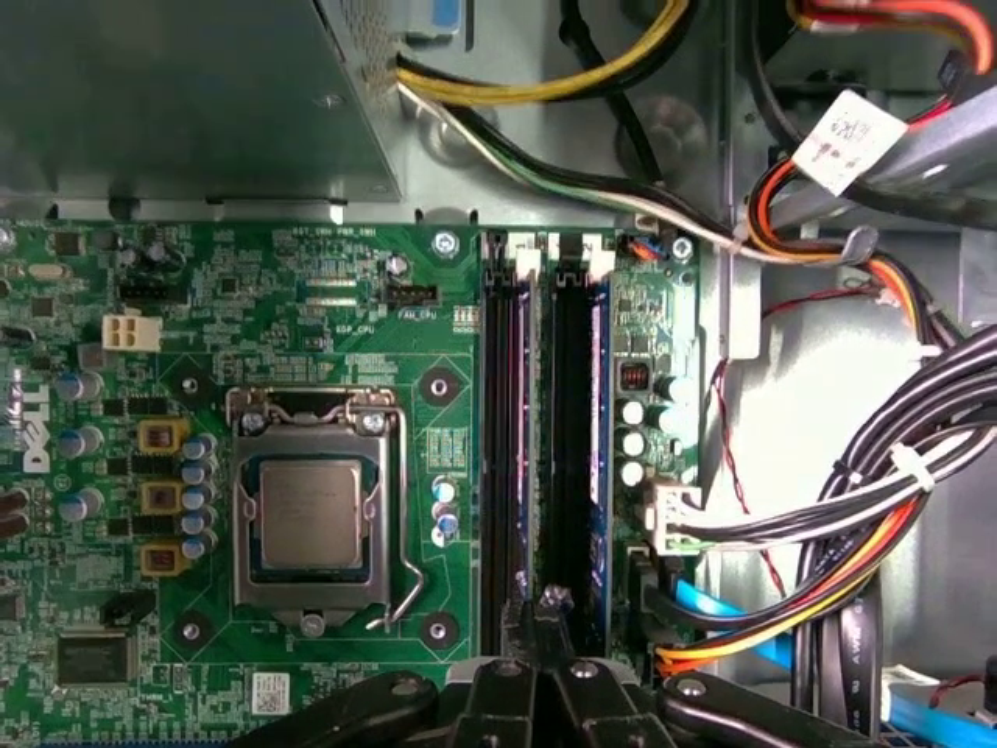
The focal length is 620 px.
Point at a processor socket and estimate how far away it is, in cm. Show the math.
Position in the image: (309, 516)
Edge pixels: (310, 460), (310, 569)
Apparent span = 569 - 460 = 109 px
Real span ≈ 3.2 cm
Distance from the camera = focal length * real span / apparent span = 620 * 3.2 / 109 = 18.2 cm
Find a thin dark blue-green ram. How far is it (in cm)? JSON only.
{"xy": [595, 452], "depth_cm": 17.3}
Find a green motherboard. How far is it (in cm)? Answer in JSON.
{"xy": [313, 312], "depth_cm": 18.7}
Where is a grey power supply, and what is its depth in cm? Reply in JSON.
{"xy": [189, 94], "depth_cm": 11.8}
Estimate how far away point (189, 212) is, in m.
0.19
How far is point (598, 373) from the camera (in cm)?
18.1
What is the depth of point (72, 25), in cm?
9.4
